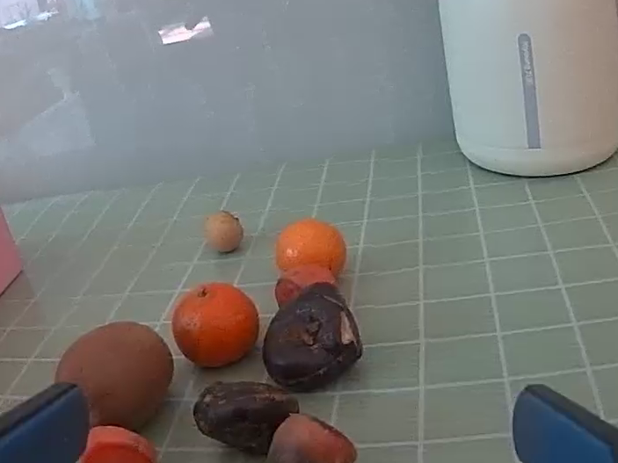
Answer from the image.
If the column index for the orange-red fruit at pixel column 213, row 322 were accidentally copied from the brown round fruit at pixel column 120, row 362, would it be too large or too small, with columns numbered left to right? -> Too small.
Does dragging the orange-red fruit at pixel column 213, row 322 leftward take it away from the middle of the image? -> Yes.
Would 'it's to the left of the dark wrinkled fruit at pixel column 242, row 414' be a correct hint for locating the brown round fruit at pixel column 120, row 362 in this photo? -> Yes.
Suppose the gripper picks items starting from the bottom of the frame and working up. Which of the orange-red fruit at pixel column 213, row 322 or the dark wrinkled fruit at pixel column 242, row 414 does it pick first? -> The dark wrinkled fruit.
